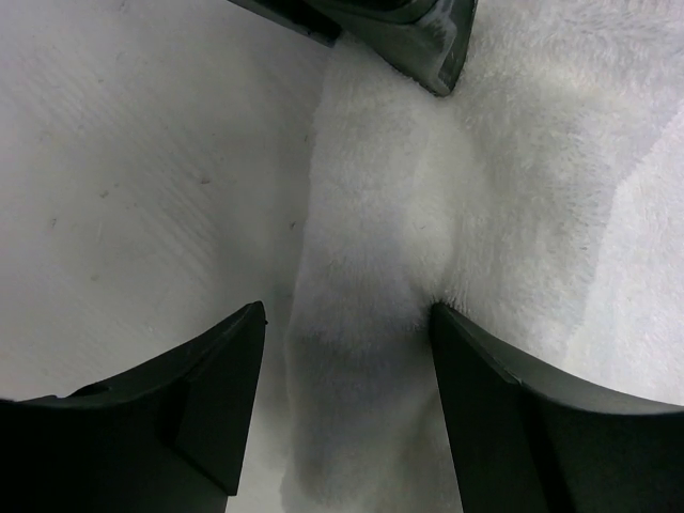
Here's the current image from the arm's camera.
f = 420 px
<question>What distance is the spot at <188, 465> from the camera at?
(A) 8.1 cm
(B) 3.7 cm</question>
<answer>(A) 8.1 cm</answer>
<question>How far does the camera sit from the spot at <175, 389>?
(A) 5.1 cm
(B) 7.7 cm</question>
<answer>(B) 7.7 cm</answer>
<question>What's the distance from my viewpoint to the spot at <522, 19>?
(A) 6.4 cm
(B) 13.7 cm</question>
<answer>(B) 13.7 cm</answer>
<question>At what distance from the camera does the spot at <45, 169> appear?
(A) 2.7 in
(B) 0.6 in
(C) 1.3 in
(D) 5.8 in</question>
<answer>(D) 5.8 in</answer>
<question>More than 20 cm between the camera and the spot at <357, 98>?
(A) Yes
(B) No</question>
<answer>(B) No</answer>
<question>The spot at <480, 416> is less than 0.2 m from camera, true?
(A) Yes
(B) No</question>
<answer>(A) Yes</answer>
